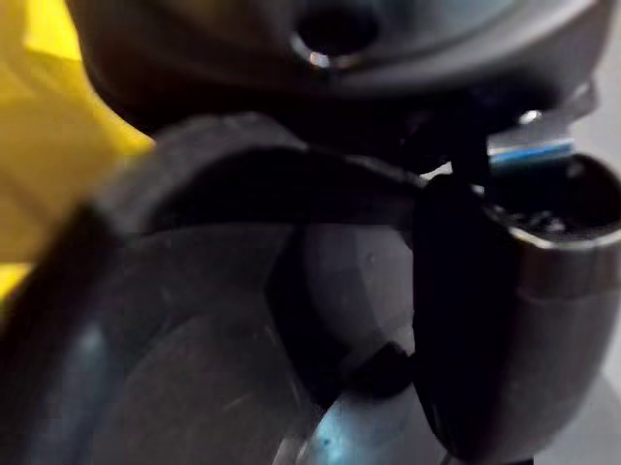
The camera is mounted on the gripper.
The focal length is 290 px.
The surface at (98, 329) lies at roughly sixty-two millimetres from the camera.
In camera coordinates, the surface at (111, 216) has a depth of sixty-six millimetres.
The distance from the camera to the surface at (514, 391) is forty-six millimetres.
